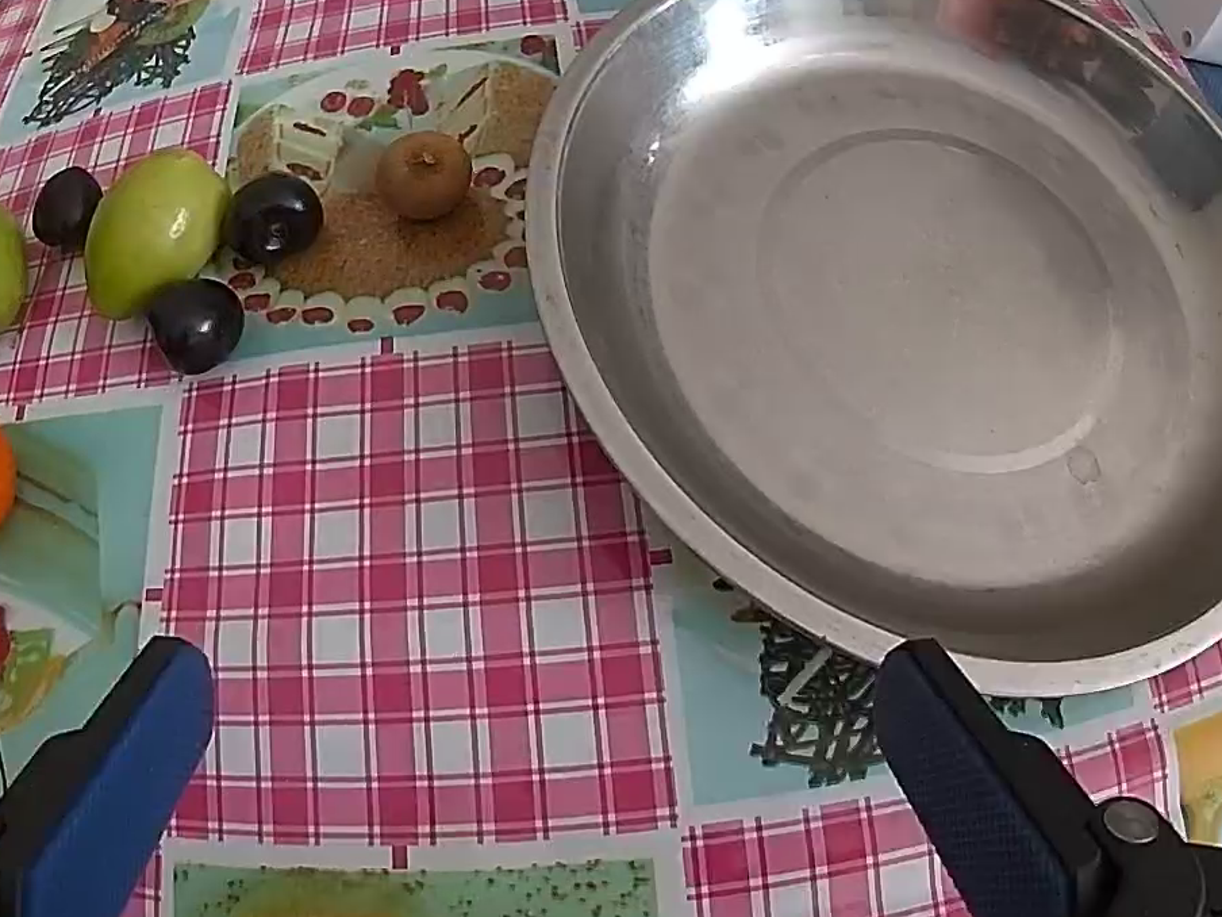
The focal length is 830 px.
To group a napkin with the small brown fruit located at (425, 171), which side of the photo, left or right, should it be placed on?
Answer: Left
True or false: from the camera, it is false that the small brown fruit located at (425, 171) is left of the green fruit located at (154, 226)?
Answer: True
